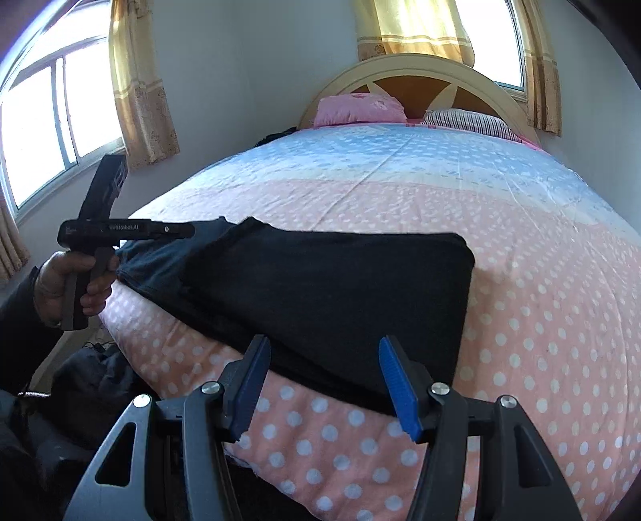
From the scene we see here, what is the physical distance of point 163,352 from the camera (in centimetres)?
19.1

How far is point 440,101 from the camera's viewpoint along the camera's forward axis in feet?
4.100

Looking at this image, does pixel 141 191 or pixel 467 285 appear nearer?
pixel 467 285

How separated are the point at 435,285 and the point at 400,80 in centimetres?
184.1

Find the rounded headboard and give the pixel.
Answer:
[421,67]

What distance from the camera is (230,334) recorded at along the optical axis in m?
0.187

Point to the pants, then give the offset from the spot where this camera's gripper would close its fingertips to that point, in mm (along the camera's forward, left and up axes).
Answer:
(329, 289), offset (55, -3, 27)

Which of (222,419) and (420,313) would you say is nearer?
(222,419)

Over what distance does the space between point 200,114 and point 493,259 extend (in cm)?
203.9

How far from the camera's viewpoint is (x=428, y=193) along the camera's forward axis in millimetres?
354

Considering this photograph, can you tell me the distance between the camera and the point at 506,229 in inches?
9.52

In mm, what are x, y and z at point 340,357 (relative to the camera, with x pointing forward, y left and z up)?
(146, -10, -50)

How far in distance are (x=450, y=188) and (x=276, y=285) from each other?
0.348 metres

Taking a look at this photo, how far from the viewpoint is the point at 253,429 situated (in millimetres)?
131

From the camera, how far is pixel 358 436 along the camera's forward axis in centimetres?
12.0

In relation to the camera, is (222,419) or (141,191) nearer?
(222,419)

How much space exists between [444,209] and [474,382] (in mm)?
248

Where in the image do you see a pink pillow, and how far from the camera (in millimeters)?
(360, 108), 1206 millimeters

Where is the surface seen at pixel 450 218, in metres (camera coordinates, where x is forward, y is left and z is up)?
(0.277, -0.161, 0.074)

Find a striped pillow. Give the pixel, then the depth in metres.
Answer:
(464,120), 1.052 metres

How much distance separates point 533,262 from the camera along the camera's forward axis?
0.186 metres
